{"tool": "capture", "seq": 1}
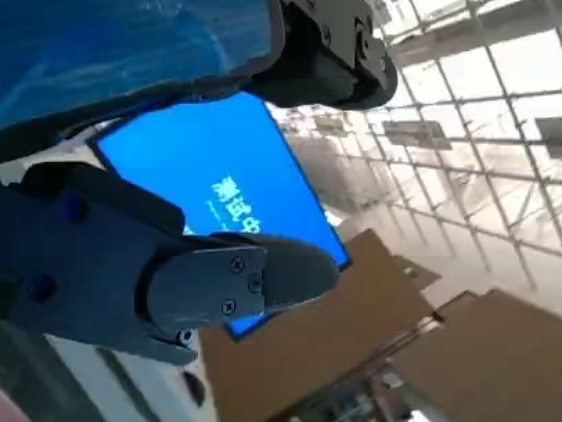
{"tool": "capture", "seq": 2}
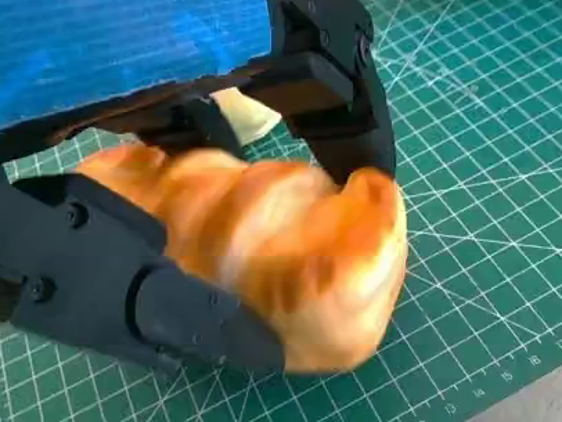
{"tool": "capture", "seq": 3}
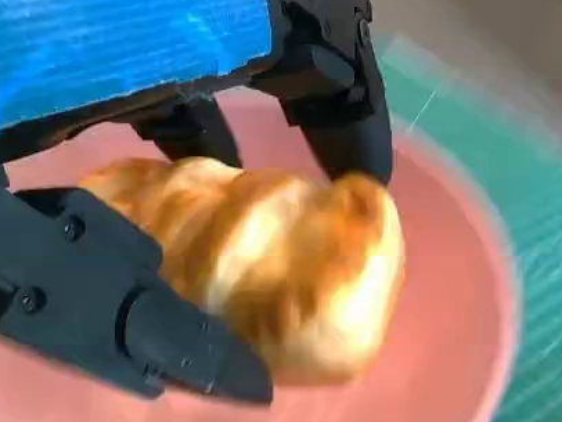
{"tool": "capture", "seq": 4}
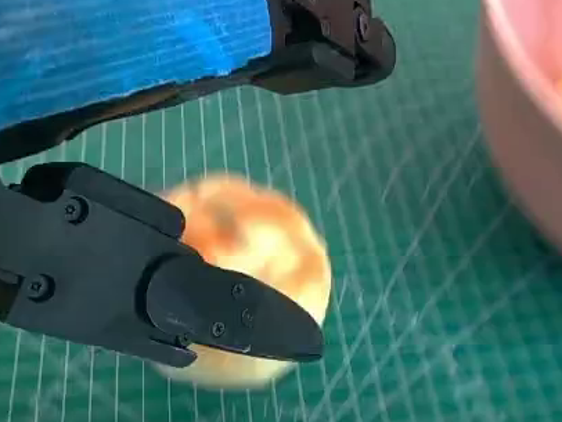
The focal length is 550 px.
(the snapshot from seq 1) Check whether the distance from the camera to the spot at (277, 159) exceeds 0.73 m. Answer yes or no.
Yes.
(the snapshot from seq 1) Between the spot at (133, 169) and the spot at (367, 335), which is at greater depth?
spot at (367, 335)
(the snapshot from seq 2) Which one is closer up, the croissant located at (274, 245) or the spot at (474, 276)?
croissant located at (274, 245)
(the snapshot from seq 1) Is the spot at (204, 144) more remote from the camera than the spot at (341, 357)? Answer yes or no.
No.
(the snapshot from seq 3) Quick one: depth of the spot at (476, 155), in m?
0.374
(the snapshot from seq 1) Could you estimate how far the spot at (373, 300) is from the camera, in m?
3.297
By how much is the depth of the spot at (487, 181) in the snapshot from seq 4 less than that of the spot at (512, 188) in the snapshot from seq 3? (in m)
0.089
